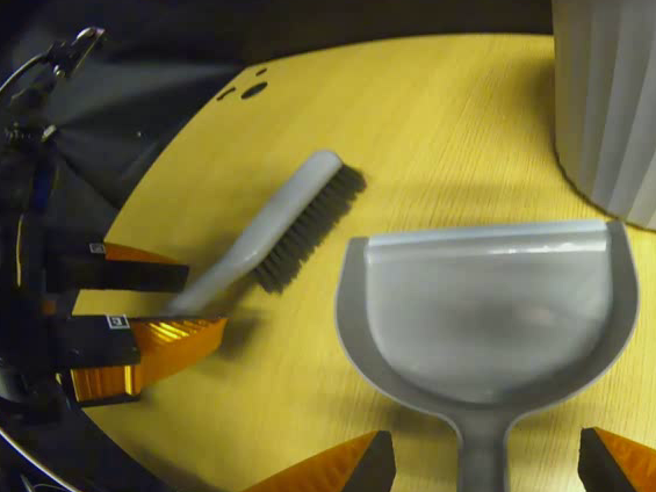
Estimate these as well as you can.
Query: At what distance from the camera does the spot at pixel (471, 114) appear? Give it in centimeters.
Result: 34.9
Query: please estimate depth for the grey dustpan at (487, 308)
Give it in centimeters.
Result: 21.7
Query: Can you tell how far the spot at pixel (220, 194) is from the camera? Give it in centimeters.
Result: 44.7
Query: If you measured straight from the grey dustpan at (487, 308) to the spot at pixel (410, 140) with a ruler, what would you get? Give it in centimeters.
Result: 21.9
Query: Identify the one closer to the camera: the spot at pixel (372, 30) or the spot at pixel (282, 374).
Result: spot at pixel (282, 374)
Query: From where the camera is, is the spot at pixel (410, 140) the more distant one compared to the spot at pixel (518, 272)?
Result: yes
